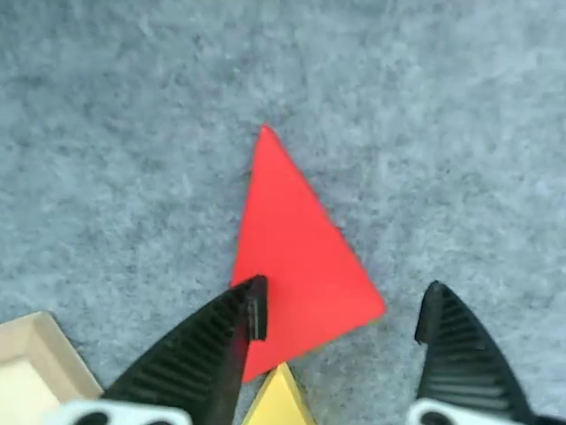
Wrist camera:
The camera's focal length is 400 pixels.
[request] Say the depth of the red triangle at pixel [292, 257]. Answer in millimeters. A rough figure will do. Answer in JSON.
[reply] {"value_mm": 123}
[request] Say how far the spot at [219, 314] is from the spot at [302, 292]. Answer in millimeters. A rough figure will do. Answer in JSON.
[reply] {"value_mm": 34}
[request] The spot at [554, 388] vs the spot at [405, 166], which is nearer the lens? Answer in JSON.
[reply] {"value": "spot at [405, 166]"}
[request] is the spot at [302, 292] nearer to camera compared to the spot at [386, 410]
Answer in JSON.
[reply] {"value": true}
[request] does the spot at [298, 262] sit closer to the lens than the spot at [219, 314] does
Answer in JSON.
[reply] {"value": false}
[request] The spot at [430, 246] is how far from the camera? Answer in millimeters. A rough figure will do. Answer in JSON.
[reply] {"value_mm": 125}
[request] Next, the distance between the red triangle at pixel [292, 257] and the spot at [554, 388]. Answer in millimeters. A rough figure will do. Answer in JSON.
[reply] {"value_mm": 108}
